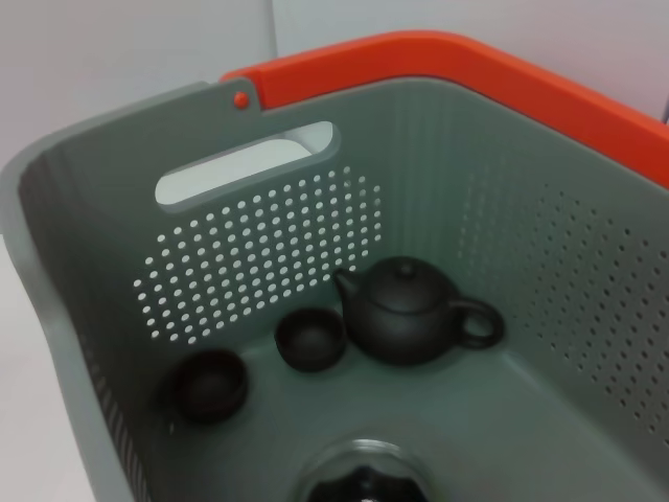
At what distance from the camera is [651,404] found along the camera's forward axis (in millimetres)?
346

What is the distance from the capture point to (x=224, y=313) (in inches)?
16.41

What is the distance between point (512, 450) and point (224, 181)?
358mm

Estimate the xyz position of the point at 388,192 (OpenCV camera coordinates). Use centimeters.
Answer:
(3.2, -4.0, 42.7)

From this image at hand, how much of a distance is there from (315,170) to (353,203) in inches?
1.68

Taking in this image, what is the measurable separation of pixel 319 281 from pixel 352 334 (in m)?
0.044

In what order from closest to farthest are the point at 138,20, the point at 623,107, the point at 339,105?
the point at 623,107
the point at 339,105
the point at 138,20

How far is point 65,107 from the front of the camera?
1.771 feet

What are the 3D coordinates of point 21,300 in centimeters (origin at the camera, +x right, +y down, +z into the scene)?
(-24.8, 3.7, 49.6)

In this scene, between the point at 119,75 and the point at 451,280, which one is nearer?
the point at 451,280

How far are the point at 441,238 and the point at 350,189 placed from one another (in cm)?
7.7

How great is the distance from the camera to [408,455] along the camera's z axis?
1.249 feet

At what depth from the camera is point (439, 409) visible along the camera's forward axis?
406mm

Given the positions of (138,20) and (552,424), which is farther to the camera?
(138,20)

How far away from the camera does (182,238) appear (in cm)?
36.5

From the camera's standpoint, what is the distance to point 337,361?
0.437 metres

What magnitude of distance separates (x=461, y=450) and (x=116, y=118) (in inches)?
10.57

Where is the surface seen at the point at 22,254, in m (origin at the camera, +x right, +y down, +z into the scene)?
(-0.119, 0.001, 0.240)

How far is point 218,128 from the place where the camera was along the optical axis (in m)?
0.341

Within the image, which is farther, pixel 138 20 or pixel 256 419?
pixel 138 20

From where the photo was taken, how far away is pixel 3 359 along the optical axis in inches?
17.83

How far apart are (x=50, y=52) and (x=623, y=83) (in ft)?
1.387

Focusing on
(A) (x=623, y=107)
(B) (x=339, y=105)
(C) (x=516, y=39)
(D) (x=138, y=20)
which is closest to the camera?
(A) (x=623, y=107)
